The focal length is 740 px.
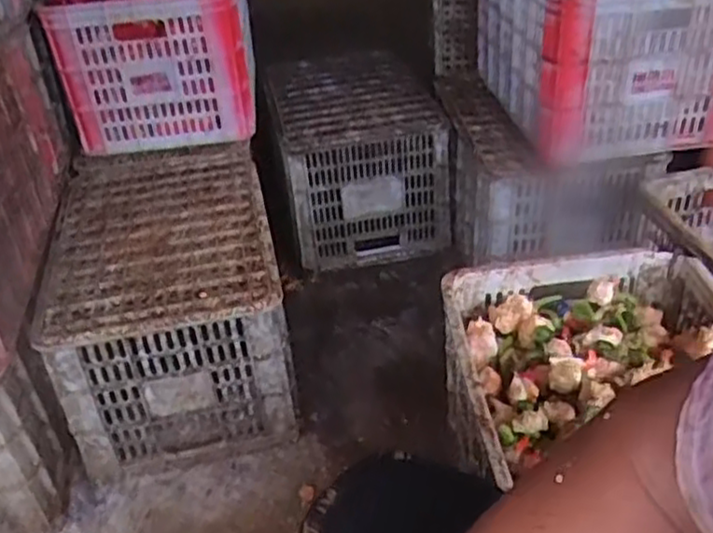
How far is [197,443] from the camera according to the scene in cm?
113.9

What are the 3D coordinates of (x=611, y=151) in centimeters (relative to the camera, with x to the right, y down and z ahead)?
(43.7, -19.7, 125.9)

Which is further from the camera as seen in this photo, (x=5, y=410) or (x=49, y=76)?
(x=49, y=76)

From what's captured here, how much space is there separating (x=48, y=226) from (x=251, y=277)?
1.288ft

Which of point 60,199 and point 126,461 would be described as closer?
point 126,461

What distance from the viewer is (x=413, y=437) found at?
1.203 metres

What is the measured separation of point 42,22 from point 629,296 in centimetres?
108.7

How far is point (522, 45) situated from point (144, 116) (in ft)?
2.380

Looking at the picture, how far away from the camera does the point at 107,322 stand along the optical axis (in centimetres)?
101.0

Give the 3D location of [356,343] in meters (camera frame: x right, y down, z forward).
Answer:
(-0.001, 0.144, 1.374)

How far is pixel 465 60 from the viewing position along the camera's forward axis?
1.674m

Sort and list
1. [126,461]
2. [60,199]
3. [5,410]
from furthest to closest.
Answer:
[60,199] → [126,461] → [5,410]

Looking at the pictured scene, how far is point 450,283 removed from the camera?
1029 millimetres

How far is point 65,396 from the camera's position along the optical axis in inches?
40.96

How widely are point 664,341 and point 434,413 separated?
0.497m

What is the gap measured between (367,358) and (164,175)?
1.678ft

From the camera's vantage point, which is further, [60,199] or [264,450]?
[60,199]

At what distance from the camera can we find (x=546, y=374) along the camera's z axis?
89.2 centimetres

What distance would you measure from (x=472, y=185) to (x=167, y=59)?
0.638 m

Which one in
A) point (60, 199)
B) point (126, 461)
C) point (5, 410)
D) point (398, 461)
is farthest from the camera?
point (60, 199)

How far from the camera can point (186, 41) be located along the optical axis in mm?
1336

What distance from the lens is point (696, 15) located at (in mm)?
1045

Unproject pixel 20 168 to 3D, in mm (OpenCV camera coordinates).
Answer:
(-522, -153, 1144)
